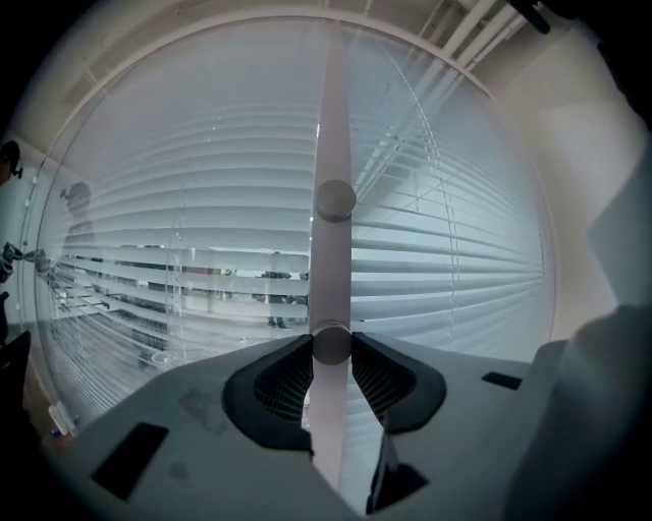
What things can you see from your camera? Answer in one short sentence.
I can see a window with horizontal blinds, a pale upright post with two round knobs, black-tipped gripper fingers, a wall, part of the ceiling and a person's faint reflection.
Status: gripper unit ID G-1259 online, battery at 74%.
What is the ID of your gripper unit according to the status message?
The gripper unit ID is G-1259.
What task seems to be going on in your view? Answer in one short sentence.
The gripper is facing the upright post in front of the window, perhaps to grasp it or one of its round knobs, but the exact task isn't clear.
What depth does the camera see the pale frame post at (335, 123) at? In cm, please.
14.0 centimeters
What is the distance between the camera and the surface at (291, 192)? In cm, please.
13.2 centimeters
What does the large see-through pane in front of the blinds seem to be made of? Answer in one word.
Glass
